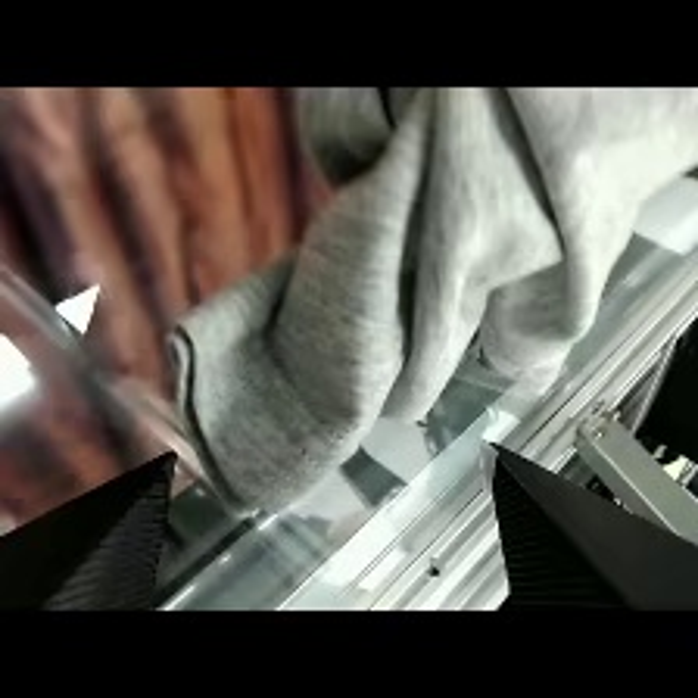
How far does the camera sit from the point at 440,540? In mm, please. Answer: 393 millimetres
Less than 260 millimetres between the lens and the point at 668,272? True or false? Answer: false
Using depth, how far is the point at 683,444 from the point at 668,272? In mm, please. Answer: 163 millimetres
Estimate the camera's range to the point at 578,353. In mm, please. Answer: 442 millimetres
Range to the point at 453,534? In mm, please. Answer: 390 millimetres
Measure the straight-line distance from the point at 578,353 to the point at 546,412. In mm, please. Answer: 40 millimetres
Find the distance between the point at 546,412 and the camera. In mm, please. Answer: 440 millimetres
